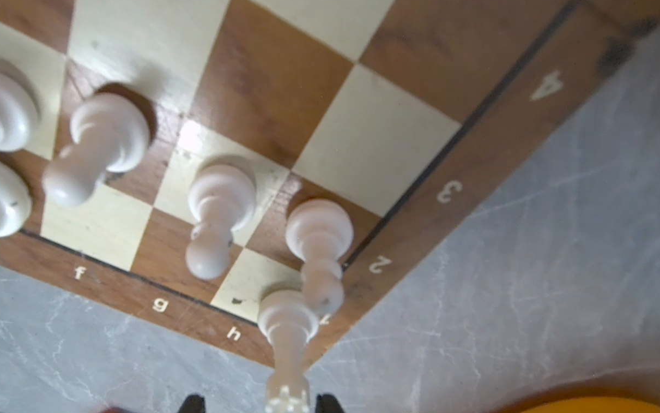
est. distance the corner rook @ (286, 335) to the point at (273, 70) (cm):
6.2
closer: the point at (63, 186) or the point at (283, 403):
point at (63, 186)
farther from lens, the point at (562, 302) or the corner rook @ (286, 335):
point at (562, 302)
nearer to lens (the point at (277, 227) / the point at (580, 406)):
point at (277, 227)
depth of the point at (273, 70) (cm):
7.1
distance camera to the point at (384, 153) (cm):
8.3
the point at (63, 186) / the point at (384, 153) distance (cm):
6.3
